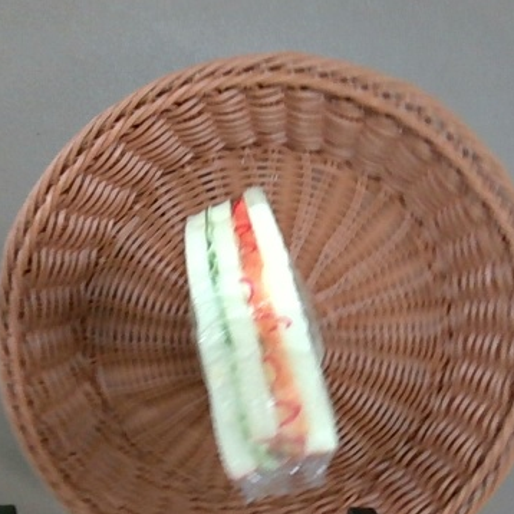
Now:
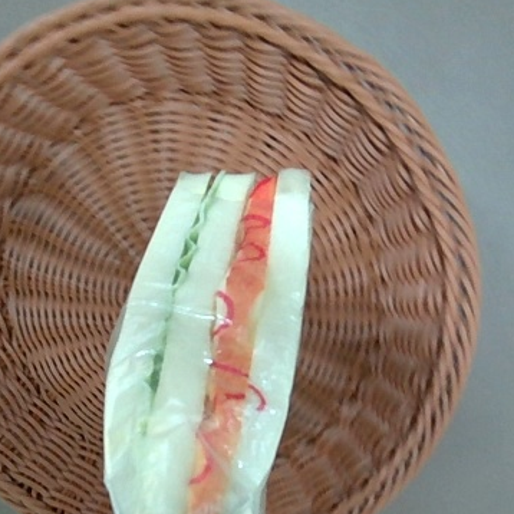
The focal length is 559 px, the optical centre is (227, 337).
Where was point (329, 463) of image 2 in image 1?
[435, 454]
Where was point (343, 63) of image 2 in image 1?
[382, 94]
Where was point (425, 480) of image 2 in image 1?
out of view
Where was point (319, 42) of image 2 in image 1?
[356, 80]
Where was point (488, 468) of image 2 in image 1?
out of view
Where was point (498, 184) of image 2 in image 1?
out of view
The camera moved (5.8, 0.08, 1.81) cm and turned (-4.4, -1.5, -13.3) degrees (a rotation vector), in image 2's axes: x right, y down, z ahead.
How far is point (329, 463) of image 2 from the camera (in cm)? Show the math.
In image 1: (435, 454)
Lens distortion: small
Without the rotation = (435, 454) rotated by (4.4, 1.5, 13.3) degrees = (421, 457)
Parallax in x = 421 − 329 = 92 px
Pixels from centre = 421 − 227 = 194 px
Depth = (focal length × move right − pixels from centre × move ahead) ÷ parallax = (559 × 5.8 − 194 × 1.81) ÷ 92 = (3242.2 − 351.14) ÷ 92 = 2891.06 ÷ 92 = 31.4 cm
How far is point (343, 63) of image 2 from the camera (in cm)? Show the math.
In image 1: (382, 94)
Lens distortion: small
Without the rotation = (382, 94) rotated by (4.4, 1.5, 13.3) degrees = (463, 86)
Parallax in x = 463 − 343 = 120 px
Pixels from centre = 463 − 227 = 236 px
Depth = (focal length × move right − pixels from centre × move ahead) ÷ parallax = (559 × 5.8 − 236 × 1.81) ÷ 120 = (3242.2 − 427.16) ÷ 120 = 2815.04 ÷ 120 = 23.5 cm
